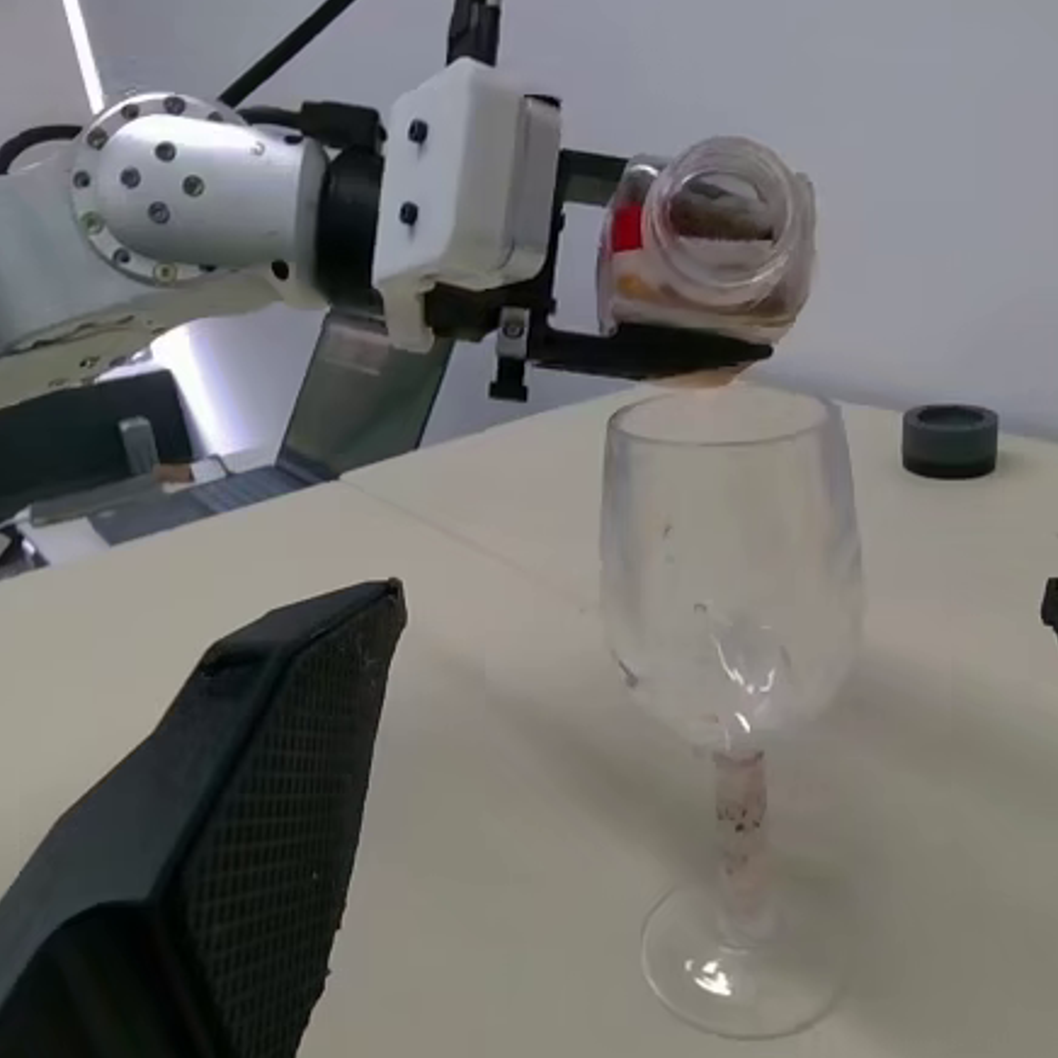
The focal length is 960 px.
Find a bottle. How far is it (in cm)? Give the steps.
Location: (707, 229)
Endpoints: (701, 327), (714, 139)
Apparent span = sqrt((714 - 701)**2 + (327 - 139)**2) = 188 px
Actual span ~ 4.6 cm
Depth = focal length * actual span / apparent span = 960 * 4.6 / 188 = 23.5 cm
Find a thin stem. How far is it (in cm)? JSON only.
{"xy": [741, 775], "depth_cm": 24.9}
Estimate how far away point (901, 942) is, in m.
0.291
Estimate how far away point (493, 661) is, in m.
0.470
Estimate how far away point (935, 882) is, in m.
0.309
